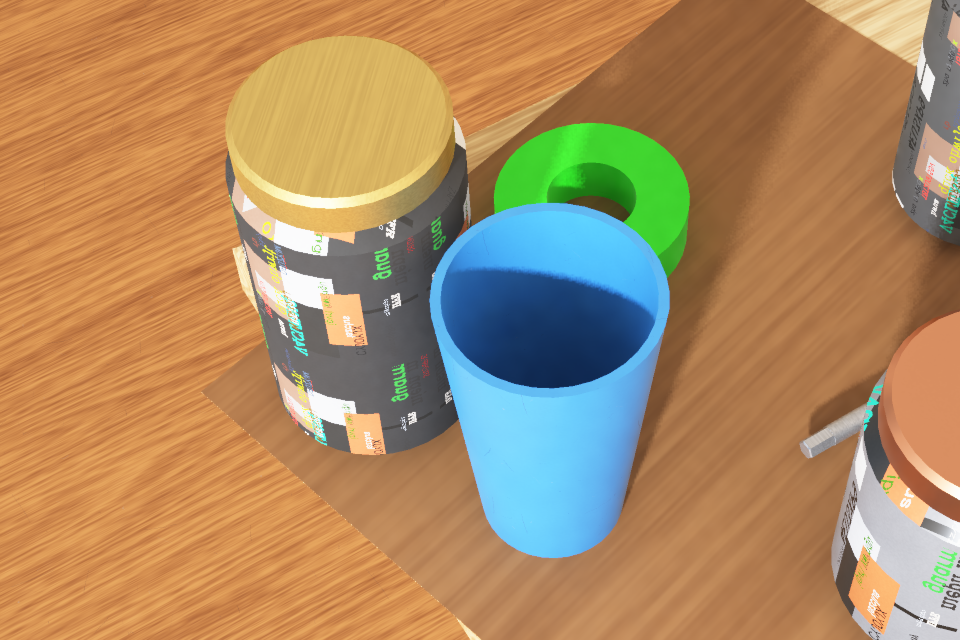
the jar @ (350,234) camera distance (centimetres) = 50.2
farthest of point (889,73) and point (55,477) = point (55,477)
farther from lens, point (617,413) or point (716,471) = point (716,471)
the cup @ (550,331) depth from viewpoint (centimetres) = 55.5
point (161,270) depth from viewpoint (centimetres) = 169.7
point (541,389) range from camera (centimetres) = 47.9
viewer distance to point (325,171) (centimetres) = 49.5
